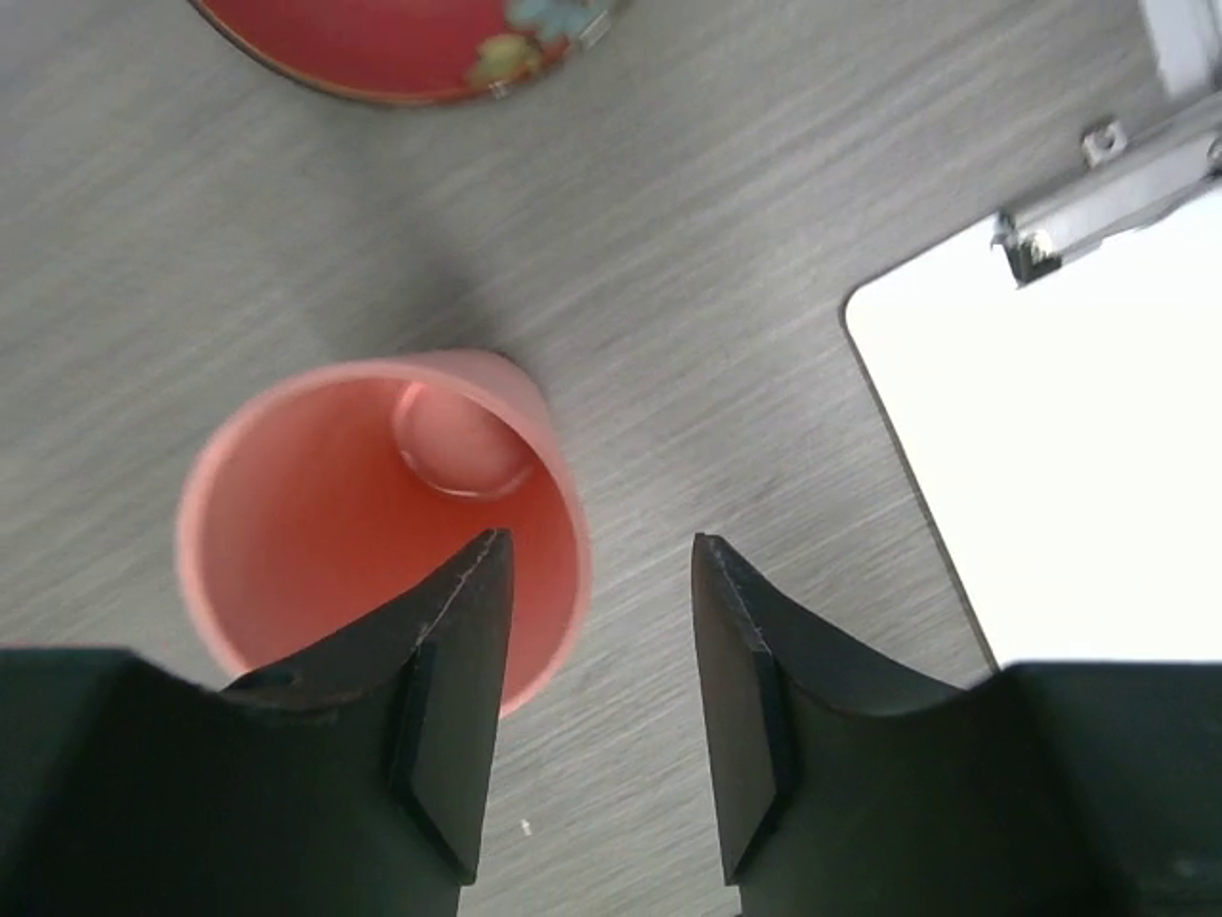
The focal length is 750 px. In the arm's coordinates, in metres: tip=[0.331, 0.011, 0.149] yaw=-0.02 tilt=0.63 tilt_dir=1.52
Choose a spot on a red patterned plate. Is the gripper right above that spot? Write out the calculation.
Red patterned plate: pixel (409, 52)
Where the gripper would land: (598, 416)
Error right in the picture ≈ -0.053 m
Error up in the picture ≈ 0.114 m
Picture right, in the arm's axes = (cos(yaw), sin(yaw)) = (cos(-0.02), sin(-0.02)) = (1.000, -0.020)
Picture up, in the arm's axes = (-sin(yaw), cos(yaw)) = (0.020, 1.000)
Move = error right × picture right + error up × picture up = -0.053 × (1.000, -0.020) + 0.114 × (0.020, 1.000) = (-0.051, 0.115) m
Target = tip + move = (0.331, 0.011) + (-0.051, 0.115) = (0.280, 0.126) m
Length of the move = √((-0.051)² + 0.115²) = 0.126 m
Lined up (within 0.02 m)? 0.126 ≥ 0.02, so no
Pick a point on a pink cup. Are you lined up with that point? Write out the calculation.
Pink cup: pixel (363, 469)
Where the gripper would land: (598, 416)
Error right in the picture ≈ -0.075 m
Error up in the picture ≈ -0.008 m
Picture right, in the arm's axes = (cos(yaw), sin(yaw)) = (cos(-0.02), sin(-0.02)) = (1.000, -0.020)
Picture up, in the arm's axes = (-sin(yaw), cos(yaw)) = (0.020, 1.000)
Move = error right × picture right + error up × picture up = -0.075 × (1.000, -0.020) + (-0.008) × (0.020, 1.000) = (-0.075, -0.007) m
Target = tip + move = (0.331, 0.011) + (-0.075, -0.007) = (0.256, 0.004) m
Length of the move = √((-0.075)² + (-0.007)²) = 0.075 m
Lined up (within 0.02 m)? 0.075 ≥ 0.02, so no
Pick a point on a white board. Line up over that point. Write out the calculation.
White board: pixel (1054, 405)
Where the gripper would land: (598, 416)
Error right in the picture ≈ 0.177 m
Error up in the picture ≈ 0.005 m
Picture right, in the arm's axes = (cos(yaw), sin(yaw)) = (cos(-0.02), sin(-0.02)) = (1.000, -0.020)
Picture up, in the arm's axes = (-sin(yaw), cos(yaw)) = (0.020, 1.000)
Move = error right × picture right + error up × picture up = 0.177 × (1.000, -0.020) + 0.005 × (0.020, 1.000) = (0.177, 0.001) m
Target = tip + move = (0.331, 0.011) + (0.177, 0.001) = (0.508, 0.012) m
Length of the move = √(0.177² + 0.001²) = 0.177 m
Lined up to begin with (within 0.02 m)? 0.177 ≥ 0.02, so no
